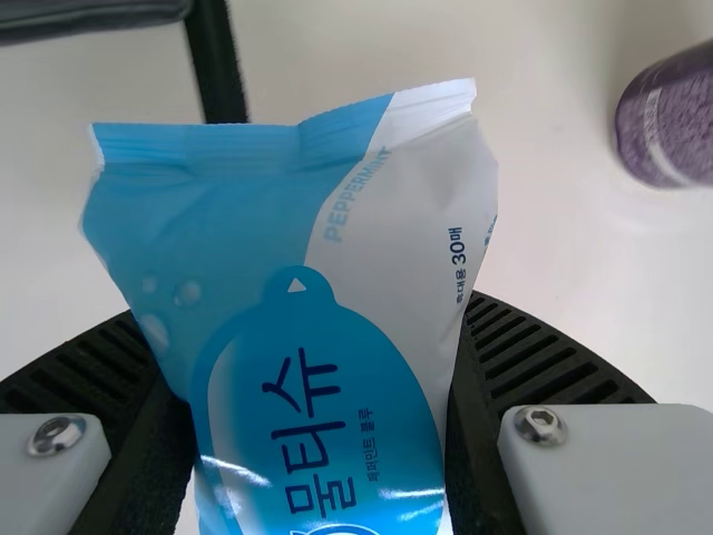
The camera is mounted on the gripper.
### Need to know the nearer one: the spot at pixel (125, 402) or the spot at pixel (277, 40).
the spot at pixel (125, 402)

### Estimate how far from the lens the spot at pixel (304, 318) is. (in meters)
0.074 m

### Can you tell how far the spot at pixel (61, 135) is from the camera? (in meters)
0.178 m

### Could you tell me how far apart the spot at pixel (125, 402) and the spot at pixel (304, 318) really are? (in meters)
0.033 m

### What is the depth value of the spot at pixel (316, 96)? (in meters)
0.185 m

